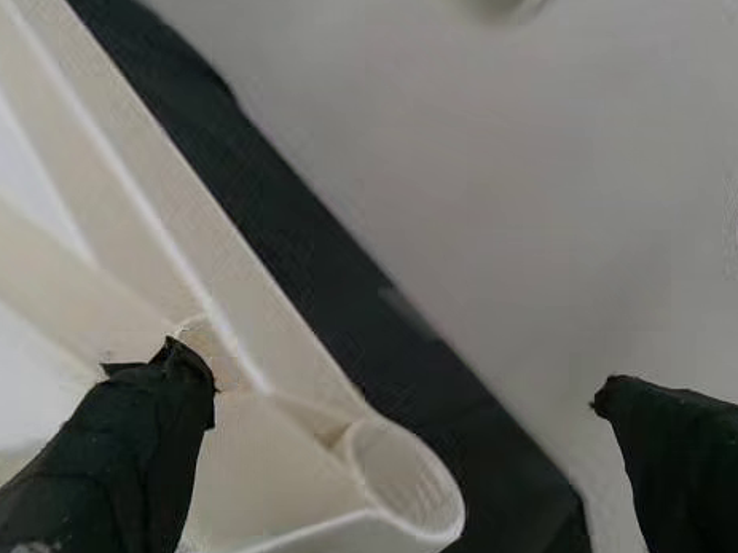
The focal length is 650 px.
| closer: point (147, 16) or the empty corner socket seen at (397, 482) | empty corner socket seen at (397, 482) |
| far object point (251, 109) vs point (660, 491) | point (251, 109) |
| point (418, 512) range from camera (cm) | 25.9 |
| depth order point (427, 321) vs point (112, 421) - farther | point (427, 321) |
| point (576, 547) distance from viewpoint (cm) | 43.1 |
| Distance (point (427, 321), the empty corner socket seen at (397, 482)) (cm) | 28.5 |
